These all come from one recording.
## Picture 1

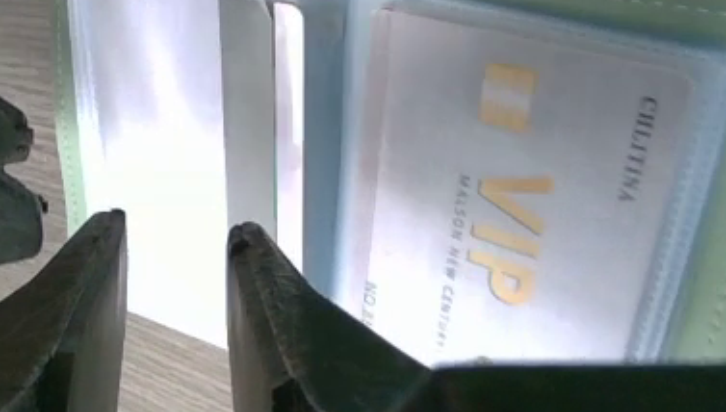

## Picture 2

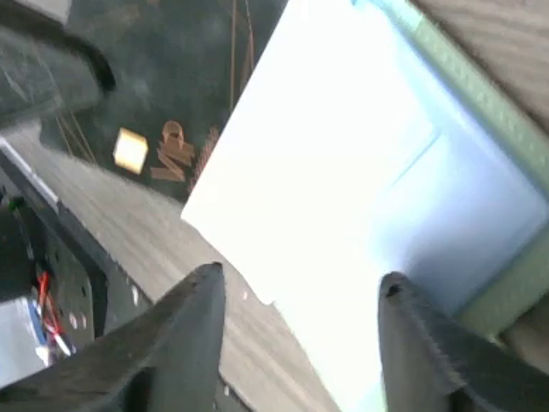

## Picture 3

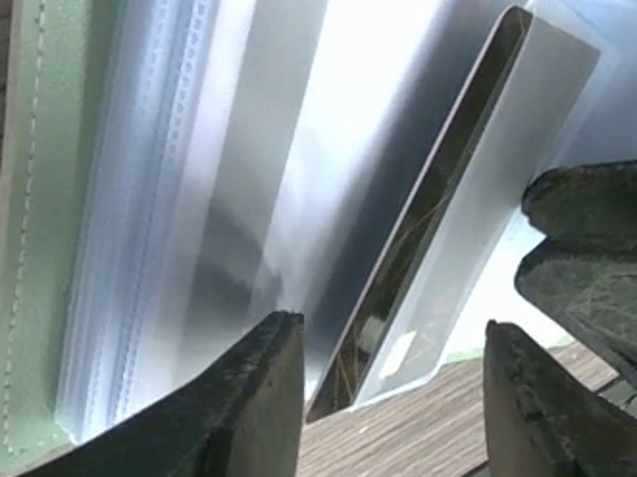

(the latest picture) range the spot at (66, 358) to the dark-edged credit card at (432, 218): 2.8in
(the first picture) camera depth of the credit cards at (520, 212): 6.1in
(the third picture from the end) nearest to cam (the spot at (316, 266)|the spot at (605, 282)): the spot at (605, 282)
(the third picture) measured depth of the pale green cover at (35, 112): 4.6in
